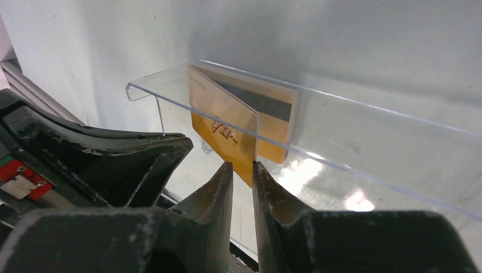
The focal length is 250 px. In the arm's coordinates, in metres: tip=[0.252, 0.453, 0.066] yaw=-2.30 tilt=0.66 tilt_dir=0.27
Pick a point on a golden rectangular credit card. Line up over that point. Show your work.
Golden rectangular credit card: pixel (229, 141)
Where the gripper would land: (244, 162)
Gap right in the image ≈ -0.011 m
Gap up in the image ≈ 0.012 m
Image right, in the arm's axes = (cos(yaw), sin(yaw)) = (cos(-2.30), sin(-2.30)) = (-0.666, -0.746)
Image up, in the arm's axes = (-sin(yaw), cos(yaw)) = (0.746, -0.666)
Move = gap right * image right + gap up * image up = -0.011 * (-0.666, -0.746) + 0.012 * (0.746, -0.666) = (0.016, 0.000) m
Goal = tip + move = (0.252, 0.453) + (0.016, 0.000) = (0.268, 0.453) m
Distance to move = sqrt(0.016^2 + 0.000^2) = 0.016 m
Lined up to begin with (within 0.02 m)? 0.016 < 0.02, so yes
